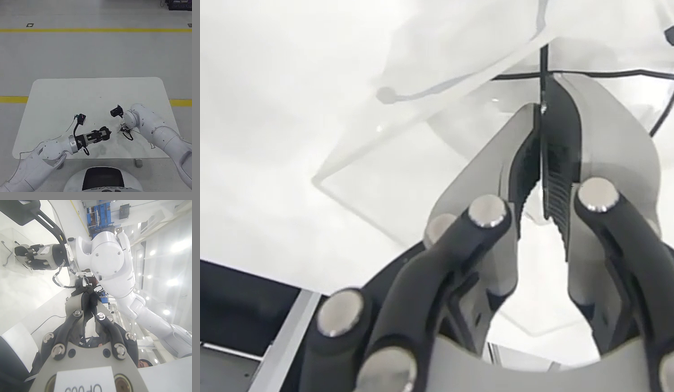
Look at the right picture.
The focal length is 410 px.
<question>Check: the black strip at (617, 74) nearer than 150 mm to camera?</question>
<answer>Yes</answer>
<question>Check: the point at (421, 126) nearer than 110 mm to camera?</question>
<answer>No</answer>
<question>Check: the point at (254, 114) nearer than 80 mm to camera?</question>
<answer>No</answer>
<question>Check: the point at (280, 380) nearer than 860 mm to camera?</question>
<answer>Yes</answer>
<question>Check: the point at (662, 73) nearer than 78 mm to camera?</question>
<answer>No</answer>
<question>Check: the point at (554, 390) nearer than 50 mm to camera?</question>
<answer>No</answer>
